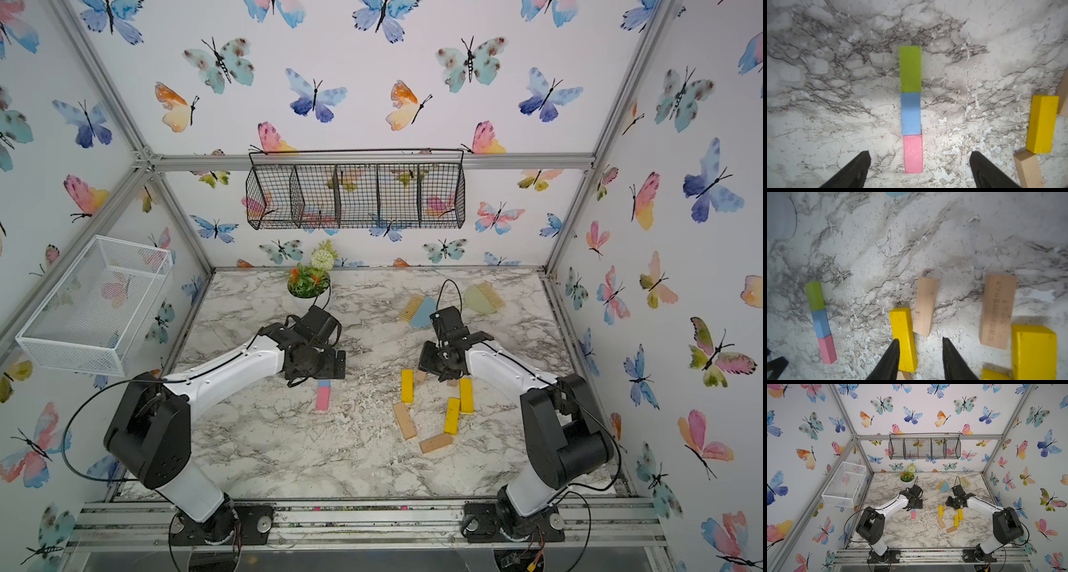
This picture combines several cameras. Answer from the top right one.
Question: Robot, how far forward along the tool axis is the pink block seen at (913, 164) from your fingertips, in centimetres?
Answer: about 3.6 centimetres

